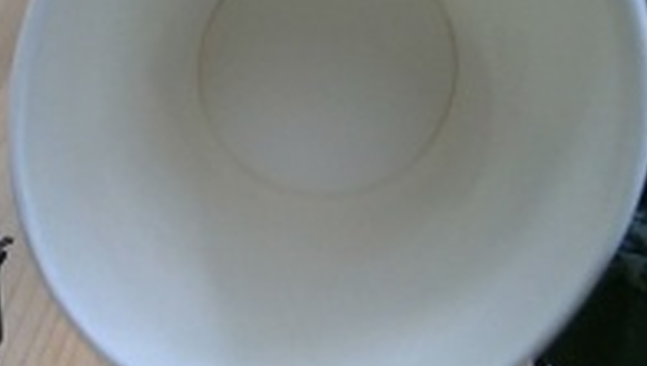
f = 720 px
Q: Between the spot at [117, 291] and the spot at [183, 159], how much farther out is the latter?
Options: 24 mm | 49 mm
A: 24 mm
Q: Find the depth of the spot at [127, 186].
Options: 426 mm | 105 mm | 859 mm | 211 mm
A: 105 mm
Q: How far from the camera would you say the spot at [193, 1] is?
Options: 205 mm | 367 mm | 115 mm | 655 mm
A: 115 mm
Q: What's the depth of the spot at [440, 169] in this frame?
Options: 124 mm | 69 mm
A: 124 mm
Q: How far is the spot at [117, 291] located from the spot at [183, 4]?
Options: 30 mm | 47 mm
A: 47 mm
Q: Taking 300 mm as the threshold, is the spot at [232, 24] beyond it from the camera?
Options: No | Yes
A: No
